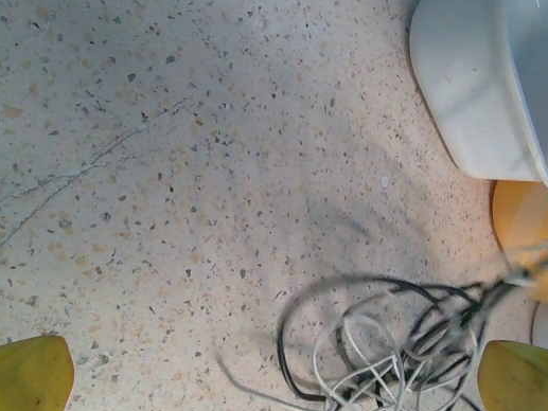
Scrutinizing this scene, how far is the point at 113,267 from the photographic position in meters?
0.151

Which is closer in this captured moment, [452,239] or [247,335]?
[247,335]

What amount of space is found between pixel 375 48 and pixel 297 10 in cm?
6.4

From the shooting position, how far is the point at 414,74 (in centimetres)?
27.5

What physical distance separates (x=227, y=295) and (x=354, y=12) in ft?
0.568

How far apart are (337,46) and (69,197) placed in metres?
0.161

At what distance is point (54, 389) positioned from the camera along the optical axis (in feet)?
0.284

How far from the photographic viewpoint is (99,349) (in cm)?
14.8

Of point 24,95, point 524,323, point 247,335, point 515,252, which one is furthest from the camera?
point 524,323

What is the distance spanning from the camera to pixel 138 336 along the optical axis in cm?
15.7

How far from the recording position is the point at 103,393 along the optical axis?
149mm

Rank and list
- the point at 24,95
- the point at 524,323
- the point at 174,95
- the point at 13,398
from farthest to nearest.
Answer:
the point at 524,323
the point at 174,95
the point at 24,95
the point at 13,398

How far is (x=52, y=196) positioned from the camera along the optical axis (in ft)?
0.453

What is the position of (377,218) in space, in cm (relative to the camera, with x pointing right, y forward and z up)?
(6.3, 25.2, -0.8)

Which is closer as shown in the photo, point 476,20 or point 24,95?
point 24,95

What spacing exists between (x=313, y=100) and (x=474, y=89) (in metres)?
0.101

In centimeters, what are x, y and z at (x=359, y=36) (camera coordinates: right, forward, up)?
(5.0, 24.0, 9.8)

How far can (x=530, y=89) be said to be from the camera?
1.209 ft

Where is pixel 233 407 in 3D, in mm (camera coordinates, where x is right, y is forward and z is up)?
(-18, 186, -92)

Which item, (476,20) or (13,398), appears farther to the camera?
(476,20)

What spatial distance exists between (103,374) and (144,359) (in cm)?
1.6

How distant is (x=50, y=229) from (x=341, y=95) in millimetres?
162

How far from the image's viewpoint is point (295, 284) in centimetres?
21.0
